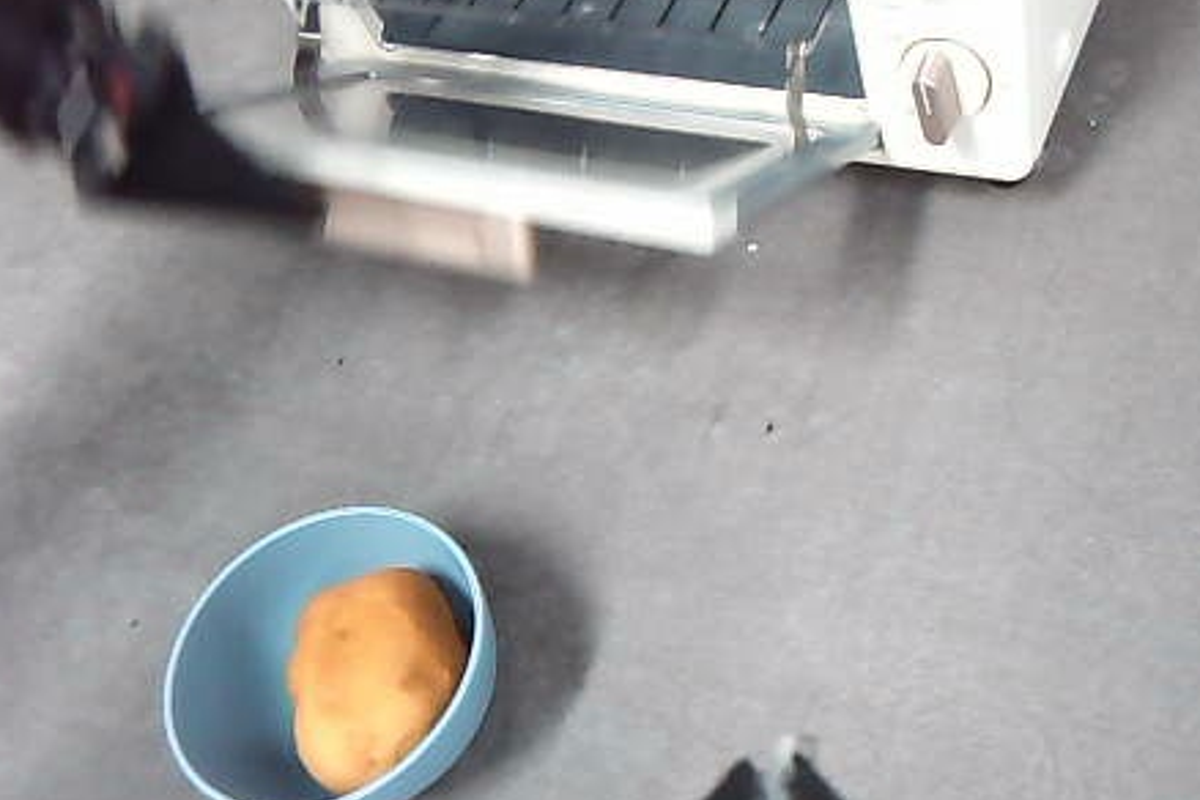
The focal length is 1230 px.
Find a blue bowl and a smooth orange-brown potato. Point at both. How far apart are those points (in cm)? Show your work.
Blue bowl: at (226, 702), depth ~ 46.7 cm
Smooth orange-brown potato: at (379, 661), depth ~ 43.8 cm
Gap in the image plane ~ 6.9 cm
Depth gap = 46.7 - 43.8 = 2.9 cm
Total distance = sqrt(gap in the image plane**2 + depth gap**2) = sqrt(6.9**2 + 2.9**2) = 7.5 cm
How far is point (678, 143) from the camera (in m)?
0.564
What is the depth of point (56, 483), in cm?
58.1
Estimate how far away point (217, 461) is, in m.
0.569
